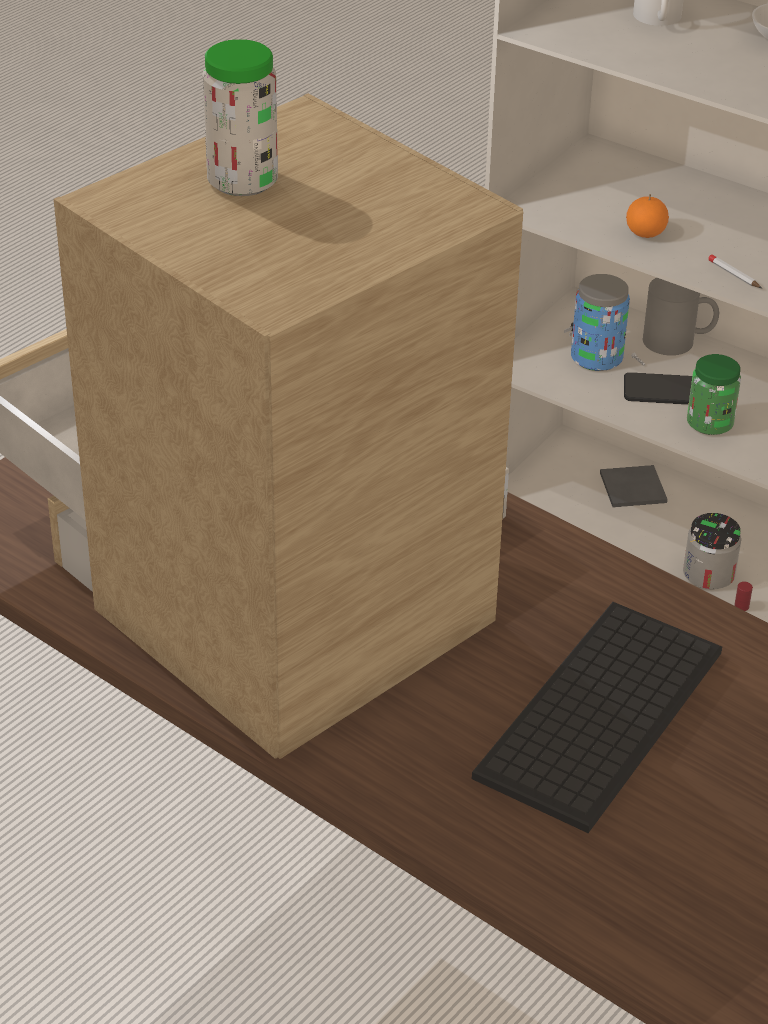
- What distance is the keyboard at x=597, y=716 from the camera at?
- 2.05 meters
- Can you measure the spot at pixel x=352, y=606 to the spot at pixel x=606, y=633?
- 0.32 meters
- Find which of the spot at pixel x=251, y=780 and the jar at x=240, y=117 lies farther from the camera.
- the spot at pixel x=251, y=780
- What's the range from the camera to the spot at pixel x=17, y=693?
- 3.20 meters
- farther from camera: the spot at pixel x=678, y=130 than the spot at pixel x=606, y=633? (yes/no)
- yes
- Estimate the distance from the camera to the spot at pixel x=598, y=666.
- 2.11 meters
- Depth reading at the spot at pixel x=150, y=445?
- 1.93 meters
